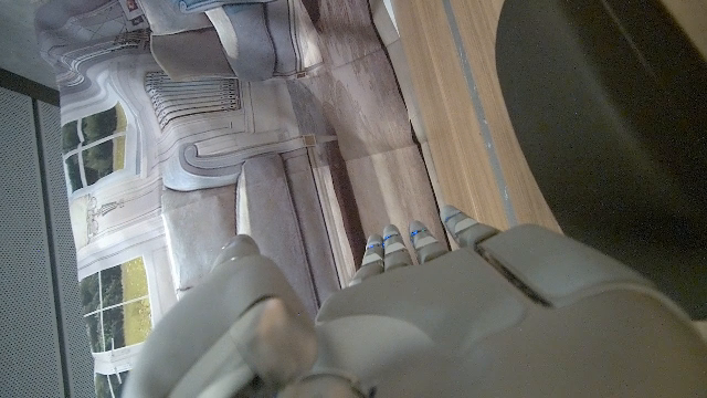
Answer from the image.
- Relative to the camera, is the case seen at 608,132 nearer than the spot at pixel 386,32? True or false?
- true
